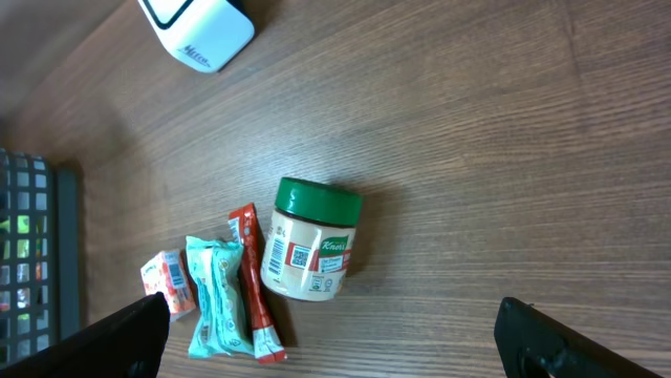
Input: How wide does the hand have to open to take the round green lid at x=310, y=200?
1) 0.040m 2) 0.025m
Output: 2)
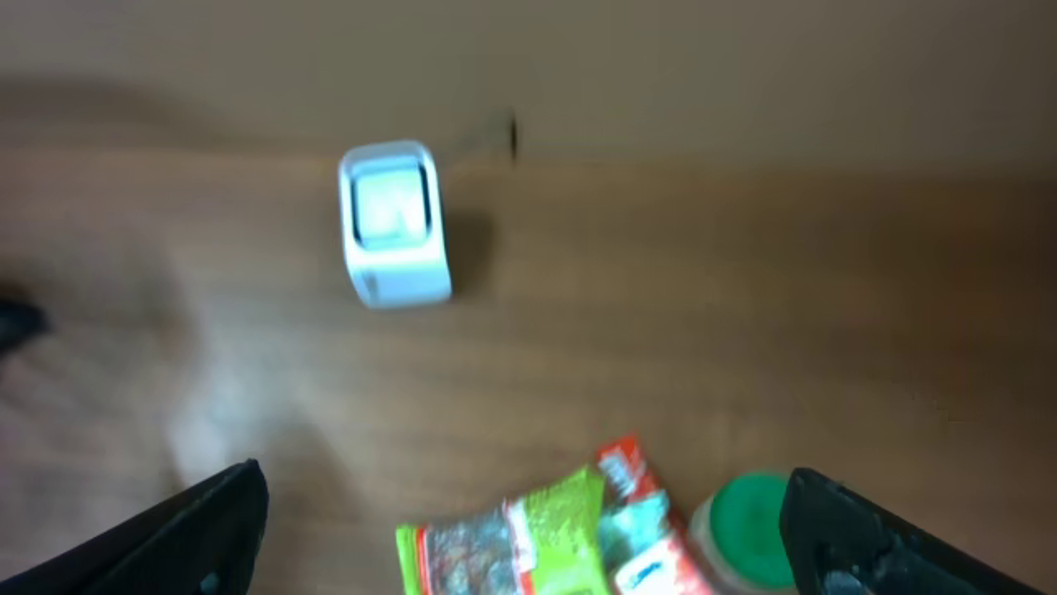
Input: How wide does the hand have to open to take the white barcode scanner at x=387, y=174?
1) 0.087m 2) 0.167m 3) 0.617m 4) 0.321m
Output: 1)
